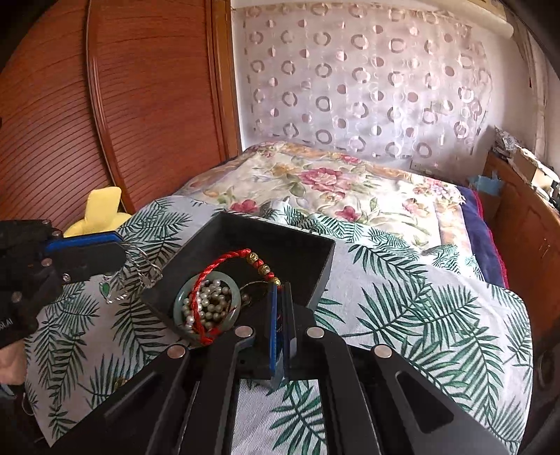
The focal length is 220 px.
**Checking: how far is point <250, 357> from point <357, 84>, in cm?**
~197.2 cm

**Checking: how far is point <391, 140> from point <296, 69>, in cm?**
~105.3 cm

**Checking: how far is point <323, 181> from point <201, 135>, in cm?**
~71.3 cm

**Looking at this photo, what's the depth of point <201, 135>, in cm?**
~105.2 cm

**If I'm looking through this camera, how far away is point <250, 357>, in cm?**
~6.8 cm

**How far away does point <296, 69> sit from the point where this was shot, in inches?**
~59.0 in

